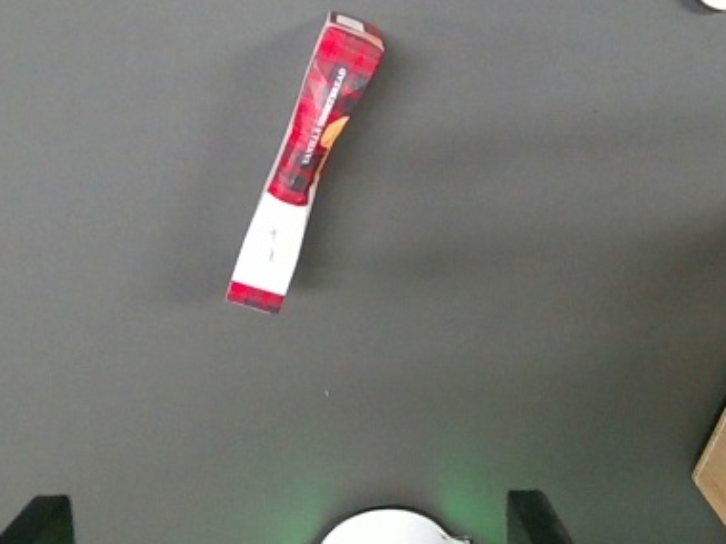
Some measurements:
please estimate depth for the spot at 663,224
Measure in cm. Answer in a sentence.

The range from the camera to the spot at 663,224 is 65.7 cm.

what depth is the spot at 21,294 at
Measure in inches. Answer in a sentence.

Relative to the camera, the spot at 21,294 sits at a depth of 25.4 in.

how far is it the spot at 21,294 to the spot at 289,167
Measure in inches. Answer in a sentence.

The distance of the spot at 21,294 from the spot at 289,167 is about 11.8 in.

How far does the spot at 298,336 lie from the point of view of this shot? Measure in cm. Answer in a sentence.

In camera coordinates, the spot at 298,336 has a depth of 68.1 cm.

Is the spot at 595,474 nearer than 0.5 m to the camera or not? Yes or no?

No

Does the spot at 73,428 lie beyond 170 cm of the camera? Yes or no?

No

